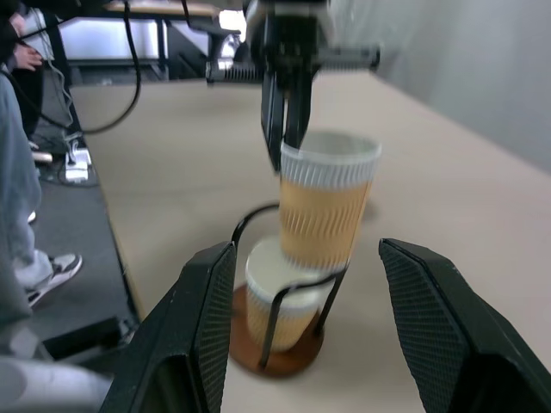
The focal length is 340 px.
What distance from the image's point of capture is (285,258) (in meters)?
0.262

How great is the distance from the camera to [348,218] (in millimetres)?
220

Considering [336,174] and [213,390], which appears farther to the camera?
[336,174]

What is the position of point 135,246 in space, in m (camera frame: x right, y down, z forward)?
(-0.153, 0.044, 0.380)

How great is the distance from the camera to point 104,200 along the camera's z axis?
1.428 feet

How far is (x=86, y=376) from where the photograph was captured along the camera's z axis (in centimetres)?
52.0

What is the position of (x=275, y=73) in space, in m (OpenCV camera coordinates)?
(0.002, -0.089, 0.226)

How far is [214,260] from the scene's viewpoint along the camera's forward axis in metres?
0.083

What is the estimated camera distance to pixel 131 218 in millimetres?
412

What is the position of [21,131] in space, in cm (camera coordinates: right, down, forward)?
(-59.2, -18.0, 79.8)

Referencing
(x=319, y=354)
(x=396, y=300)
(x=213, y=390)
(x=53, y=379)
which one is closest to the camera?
(x=213, y=390)

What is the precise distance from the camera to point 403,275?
87 mm

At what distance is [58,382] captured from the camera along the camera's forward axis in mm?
475

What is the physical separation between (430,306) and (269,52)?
0.190 meters

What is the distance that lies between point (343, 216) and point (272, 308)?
83 mm

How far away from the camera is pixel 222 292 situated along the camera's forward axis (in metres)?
0.081

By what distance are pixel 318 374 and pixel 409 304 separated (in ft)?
0.784

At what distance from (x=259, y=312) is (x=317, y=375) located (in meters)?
0.081

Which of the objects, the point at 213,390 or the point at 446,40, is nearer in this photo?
the point at 213,390

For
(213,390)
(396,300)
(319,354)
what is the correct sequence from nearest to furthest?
(213,390), (396,300), (319,354)

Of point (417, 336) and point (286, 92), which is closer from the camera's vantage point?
point (417, 336)

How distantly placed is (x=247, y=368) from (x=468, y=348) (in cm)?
25.6

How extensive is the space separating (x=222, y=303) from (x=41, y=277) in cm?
131.2
